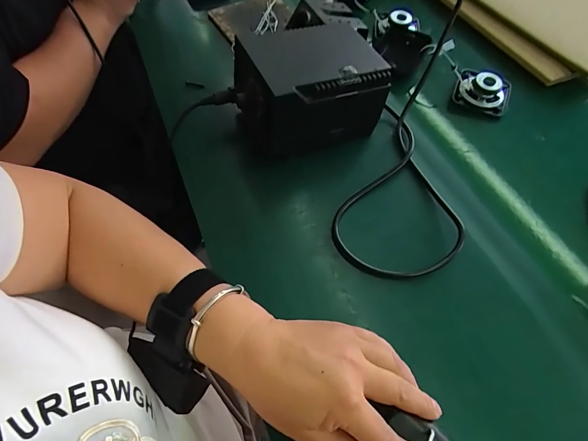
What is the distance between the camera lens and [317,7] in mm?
455

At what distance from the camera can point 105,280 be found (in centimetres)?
25.0

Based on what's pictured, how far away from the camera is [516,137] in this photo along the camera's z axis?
45.6cm

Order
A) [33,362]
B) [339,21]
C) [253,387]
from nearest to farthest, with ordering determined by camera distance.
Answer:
[33,362] < [253,387] < [339,21]

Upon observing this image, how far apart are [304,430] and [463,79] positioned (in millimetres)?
482

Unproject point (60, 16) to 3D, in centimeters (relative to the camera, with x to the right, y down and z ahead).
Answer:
(-35.0, -30.4, 50.3)

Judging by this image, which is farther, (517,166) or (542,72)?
(542,72)

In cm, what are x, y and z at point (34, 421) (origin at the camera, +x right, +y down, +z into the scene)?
(-12.6, 9.8, 15.3)

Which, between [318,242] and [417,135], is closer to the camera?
[318,242]

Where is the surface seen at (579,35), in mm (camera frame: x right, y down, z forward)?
(668, -433, 909)

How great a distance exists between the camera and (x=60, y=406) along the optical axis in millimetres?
166

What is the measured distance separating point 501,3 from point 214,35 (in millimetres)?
665

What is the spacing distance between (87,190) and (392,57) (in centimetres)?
44.0

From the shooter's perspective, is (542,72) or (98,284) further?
(542,72)

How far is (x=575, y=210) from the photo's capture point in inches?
15.84

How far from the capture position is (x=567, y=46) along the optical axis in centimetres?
92.8

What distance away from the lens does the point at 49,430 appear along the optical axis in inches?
6.16

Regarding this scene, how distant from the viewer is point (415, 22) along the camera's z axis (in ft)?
1.859

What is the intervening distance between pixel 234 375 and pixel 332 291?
13.3 cm

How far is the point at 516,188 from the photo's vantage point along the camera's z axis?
1.364ft

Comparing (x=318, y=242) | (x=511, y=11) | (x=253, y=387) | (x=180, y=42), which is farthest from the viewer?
(x=511, y=11)

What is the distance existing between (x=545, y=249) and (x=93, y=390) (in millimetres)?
419

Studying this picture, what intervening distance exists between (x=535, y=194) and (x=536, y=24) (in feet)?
2.328
